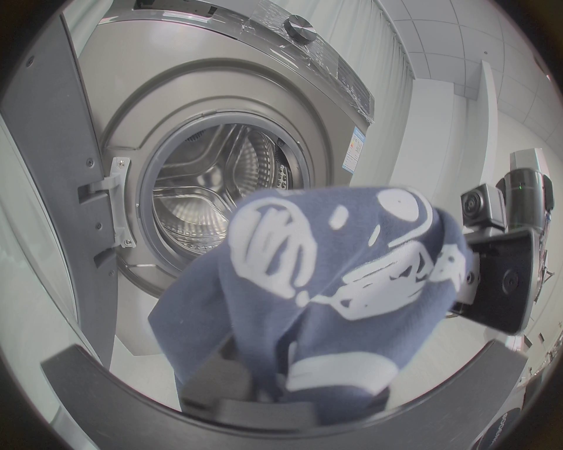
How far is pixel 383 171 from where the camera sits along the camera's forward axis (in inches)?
69.18

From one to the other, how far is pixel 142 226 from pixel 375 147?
76.48 inches

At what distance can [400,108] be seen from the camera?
1.420 meters

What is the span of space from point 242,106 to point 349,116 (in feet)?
0.809

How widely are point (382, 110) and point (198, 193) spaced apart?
1.907 m

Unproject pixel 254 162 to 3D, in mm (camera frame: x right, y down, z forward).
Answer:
(-99, -231, 542)

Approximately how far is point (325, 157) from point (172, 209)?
48.4cm

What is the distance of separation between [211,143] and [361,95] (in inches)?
17.29

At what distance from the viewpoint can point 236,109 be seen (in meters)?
0.177

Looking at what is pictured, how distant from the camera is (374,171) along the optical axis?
62.26 inches

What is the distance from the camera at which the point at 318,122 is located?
255 millimetres

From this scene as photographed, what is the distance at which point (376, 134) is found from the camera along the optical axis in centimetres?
131.1

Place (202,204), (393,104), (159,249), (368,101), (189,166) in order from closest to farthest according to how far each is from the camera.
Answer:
(159,249), (368,101), (189,166), (202,204), (393,104)

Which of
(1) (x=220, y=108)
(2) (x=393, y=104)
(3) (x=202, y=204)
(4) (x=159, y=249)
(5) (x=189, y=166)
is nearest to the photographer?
(1) (x=220, y=108)

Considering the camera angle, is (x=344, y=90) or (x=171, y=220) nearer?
(x=344, y=90)

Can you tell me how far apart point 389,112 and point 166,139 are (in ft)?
7.201

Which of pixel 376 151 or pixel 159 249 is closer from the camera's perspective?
pixel 159 249

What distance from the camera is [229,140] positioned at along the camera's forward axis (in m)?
0.440

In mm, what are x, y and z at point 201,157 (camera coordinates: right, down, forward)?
(-245, -206, 413)

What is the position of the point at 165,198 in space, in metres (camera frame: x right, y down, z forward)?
(-0.373, -0.085, 0.415)

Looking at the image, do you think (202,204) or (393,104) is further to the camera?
(393,104)

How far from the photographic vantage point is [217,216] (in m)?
0.539

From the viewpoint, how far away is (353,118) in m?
0.293
